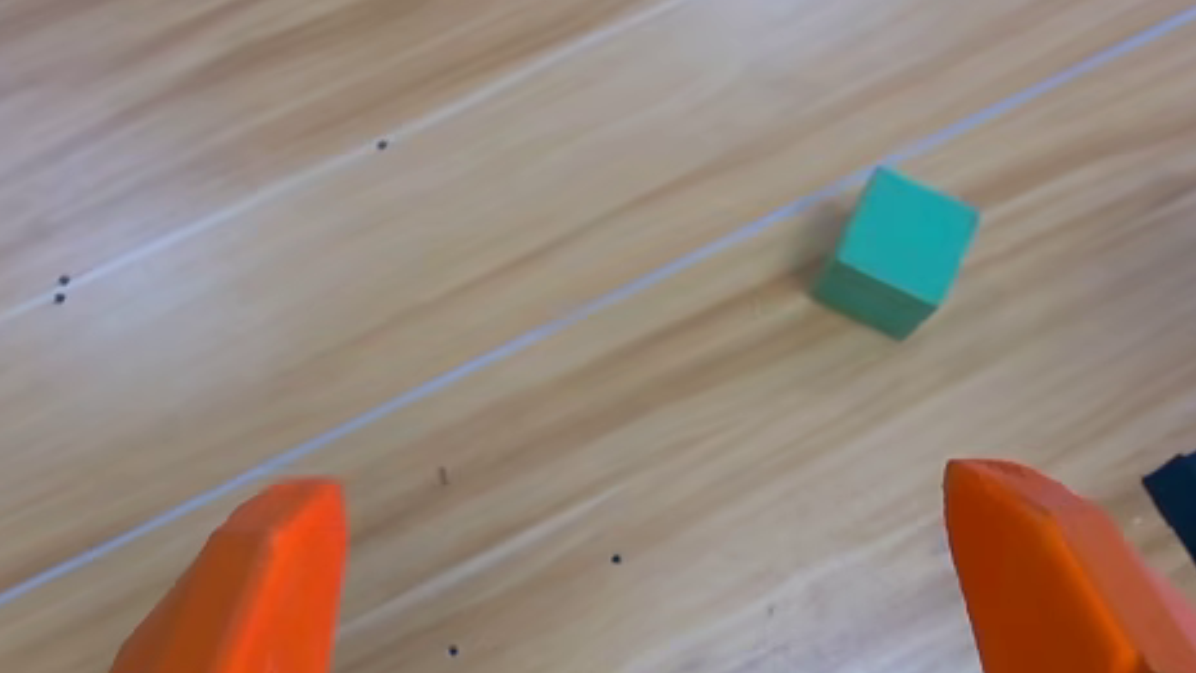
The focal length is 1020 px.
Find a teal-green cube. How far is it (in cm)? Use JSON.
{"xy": [893, 264], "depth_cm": 35.0}
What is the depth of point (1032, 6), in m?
0.41
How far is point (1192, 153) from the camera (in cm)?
40.4
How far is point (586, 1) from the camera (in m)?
0.41
